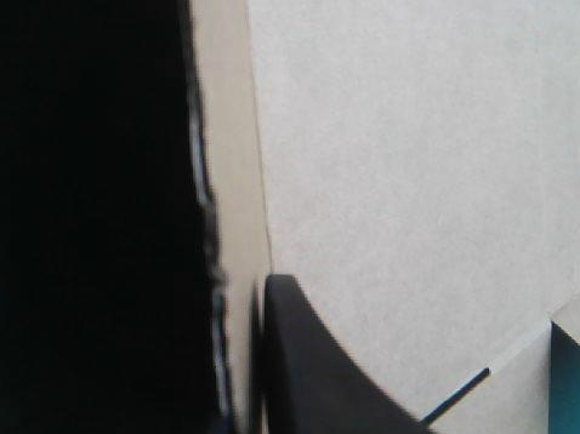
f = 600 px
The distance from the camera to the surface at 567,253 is 34.2 centimeters.
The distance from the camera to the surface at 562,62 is 31.7 centimeters.
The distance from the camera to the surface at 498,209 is 28.3 centimeters.
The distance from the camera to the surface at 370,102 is 21.1 centimeters.
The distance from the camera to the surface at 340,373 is 8.4 centimeters.
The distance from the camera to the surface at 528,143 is 30.0 centimeters.
